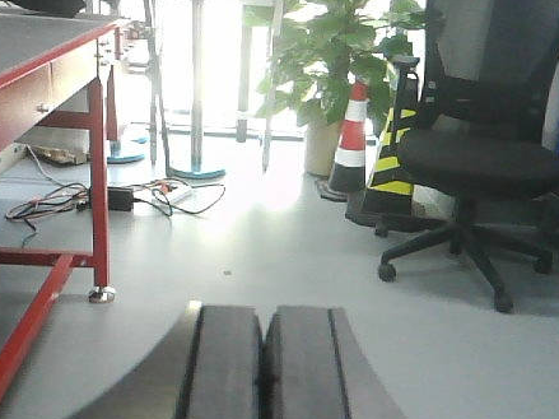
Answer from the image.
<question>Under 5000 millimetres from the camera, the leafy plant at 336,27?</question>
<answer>Yes</answer>
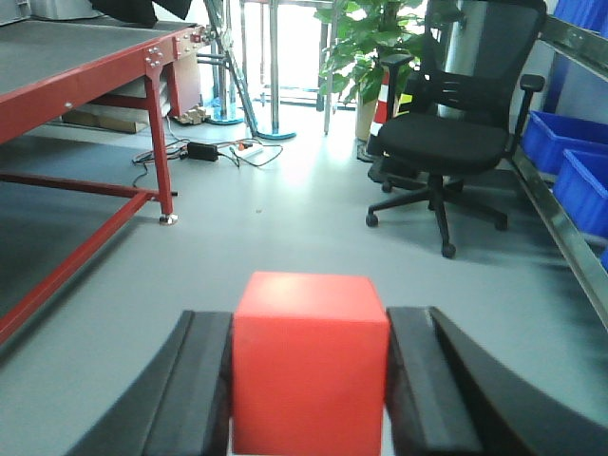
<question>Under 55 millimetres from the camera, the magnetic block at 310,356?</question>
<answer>No</answer>
